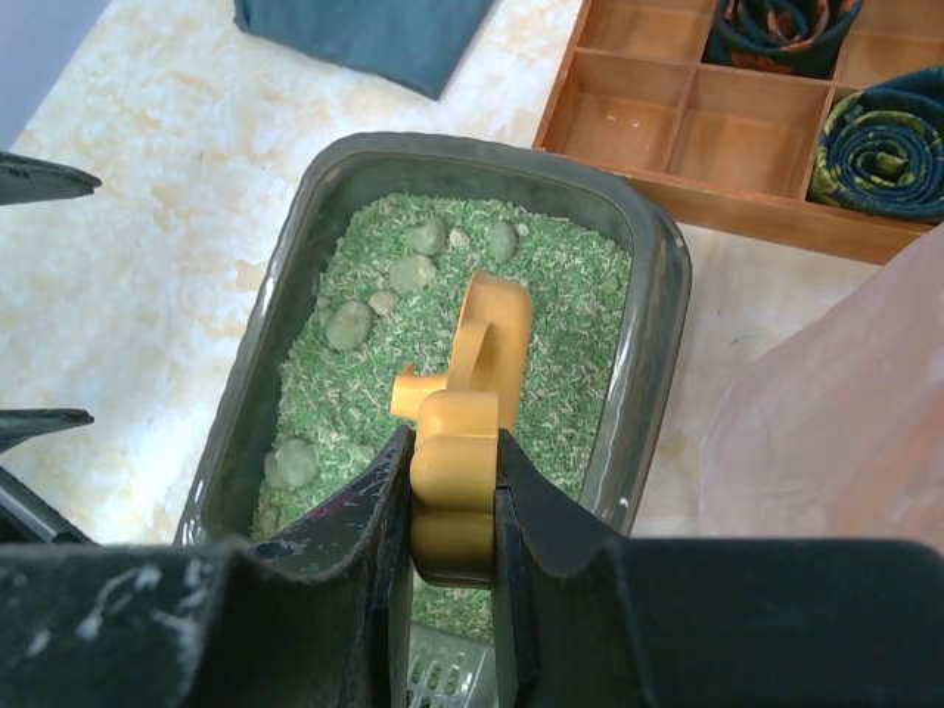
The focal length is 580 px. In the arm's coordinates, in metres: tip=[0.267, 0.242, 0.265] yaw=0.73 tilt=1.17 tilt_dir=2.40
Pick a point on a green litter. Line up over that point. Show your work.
Green litter: at (575, 272)
Going straight down, the gripper lands at: (457, 437)
Offset right in the image: about 0.030 m
Offset up in the image: about 0.146 m
Image right, in the arm's axes = (cos(yaw), sin(yaw)) = (cos(0.73), sin(0.73)) = (0.745, 0.667)
Image up, in the arm's axes = (-sin(yaw), cos(yaw)) = (-0.667, 0.745)
Move = offset right * image right + offset up * image up = 0.030 * (0.745, 0.667) + 0.146 * (-0.667, 0.745) = (-0.075, 0.129) m
Target = tip + move = (0.267, 0.242) + (-0.075, 0.129) = (0.192, 0.371) m
Distance to move = sqrt((-0.075)^2 + 0.129^2) = 0.149 m
Lined up before the move (within 0.02 m)? 0.149 >= 0.02, so no
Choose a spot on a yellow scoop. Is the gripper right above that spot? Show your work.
Yellow scoop: at (460, 406)
Going straight down, the gripper lands at: (457, 437)
Offset right in the image: about 0.007 m
Offset up in the image: about 0.002 m
Image right, in the arm's axes = (cos(yaw), sin(yaw)) = (cos(0.73), sin(0.73)) = (0.745, 0.667)
Image up, in the arm's axes = (-sin(yaw), cos(yaw)) = (-0.667, 0.745)
Move = offset right * image right + offset up * image up = 0.007 * (0.745, 0.667) + 0.002 * (-0.667, 0.745) = (0.004, 0.006) m
Target = tip + move = (0.267, 0.242) + (0.004, 0.006) = (0.271, 0.248) m
Distance to move = sqrt(0.004^2 + 0.006^2) = 0.007 m
Lined up (within 0.02 m)? 0.007 < 0.02, so yes
